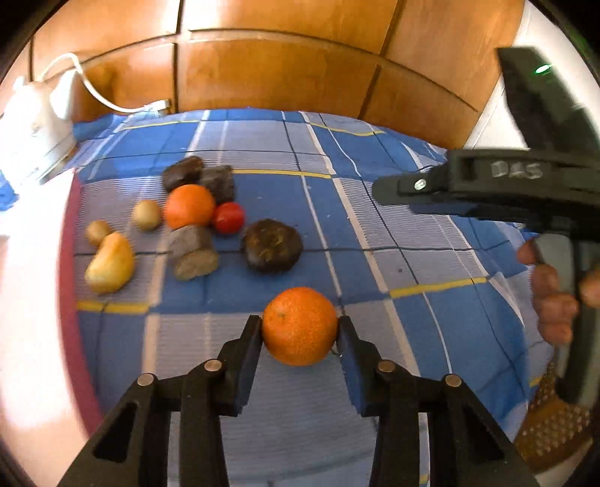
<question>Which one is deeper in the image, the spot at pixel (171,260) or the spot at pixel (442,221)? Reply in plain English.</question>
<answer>My answer is the spot at pixel (442,221).</answer>
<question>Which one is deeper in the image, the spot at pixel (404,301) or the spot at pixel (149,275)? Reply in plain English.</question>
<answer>My answer is the spot at pixel (404,301).</answer>
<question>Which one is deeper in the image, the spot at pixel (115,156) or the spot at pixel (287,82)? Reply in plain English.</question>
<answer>My answer is the spot at pixel (287,82).</answer>
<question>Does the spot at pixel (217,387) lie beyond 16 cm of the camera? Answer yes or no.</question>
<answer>no</answer>
